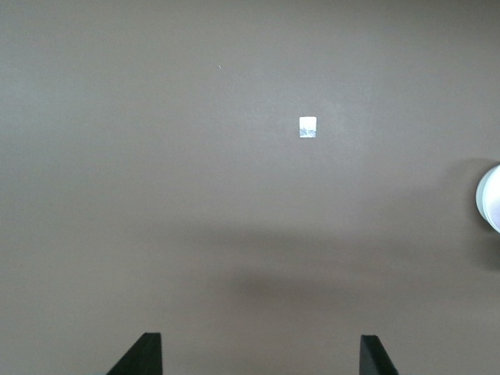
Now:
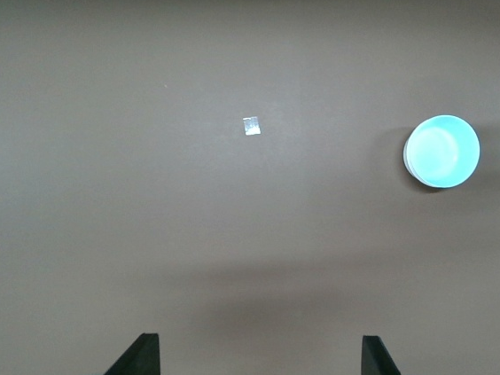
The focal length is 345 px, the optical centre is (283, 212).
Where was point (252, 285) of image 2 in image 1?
[275, 302]
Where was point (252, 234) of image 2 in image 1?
[285, 247]
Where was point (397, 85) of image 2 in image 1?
[487, 107]
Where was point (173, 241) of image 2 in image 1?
[199, 239]
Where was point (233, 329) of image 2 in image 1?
[247, 344]
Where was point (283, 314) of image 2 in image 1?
[303, 339]
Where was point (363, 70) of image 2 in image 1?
[450, 83]
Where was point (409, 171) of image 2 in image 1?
[478, 208]
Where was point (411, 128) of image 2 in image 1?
[496, 162]
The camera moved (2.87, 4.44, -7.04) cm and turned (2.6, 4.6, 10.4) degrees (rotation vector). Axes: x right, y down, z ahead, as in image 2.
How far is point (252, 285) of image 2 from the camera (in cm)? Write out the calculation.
In image 1: (275, 302)
Lens distortion: small
Without the rotation = (275, 302) rotated by (-2.6, -4.6, -10.4) degrees = (265, 322)
Shift in y = 322 − 285 = 37 px
Pixels from centre = 322 − 212 = 110 px
Depth = (focal length × move down − pixels from centre × move ahead) ÷ shift = (345 × 4.44 − 110 × (-7.04)) ÷ 37 = (1531.8 − (-774.4)) ÷ 37 = 2306.2 ÷ 37 = 62.3 cm
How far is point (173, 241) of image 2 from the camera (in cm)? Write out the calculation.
In image 1: (199, 239)
Lens distortion: small
Without the rotation = (199, 239) rotated by (-2.6, -4.6, -10.4) degrees = (177, 273)
Shift in y = 273 − 241 = 32 px
Pixels from centre = 273 − 212 = 61 px
Depth = (focal length × move down − pixels from centre × move ahead) ÷ shift = (345 × 4.44 − 61 × (-7.04)) ÷ 32 = (1531.8 − (-429.44)) ÷ 32 = 1961.24 ÷ 32 = 61.3 cm
